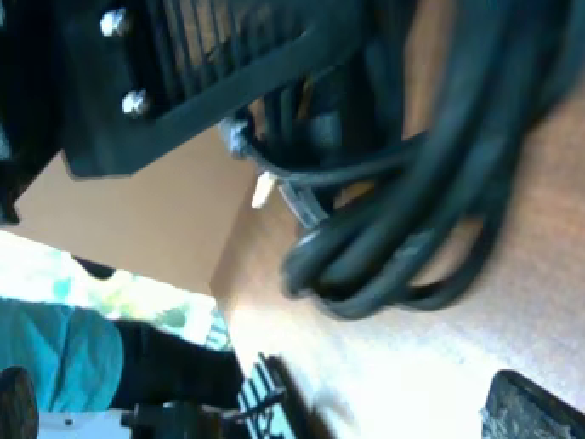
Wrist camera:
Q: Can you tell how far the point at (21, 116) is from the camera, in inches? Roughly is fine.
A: 5
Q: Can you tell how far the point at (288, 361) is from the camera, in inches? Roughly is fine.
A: 24
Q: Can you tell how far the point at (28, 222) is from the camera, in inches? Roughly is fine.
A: 34
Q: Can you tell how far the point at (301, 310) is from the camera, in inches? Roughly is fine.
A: 24
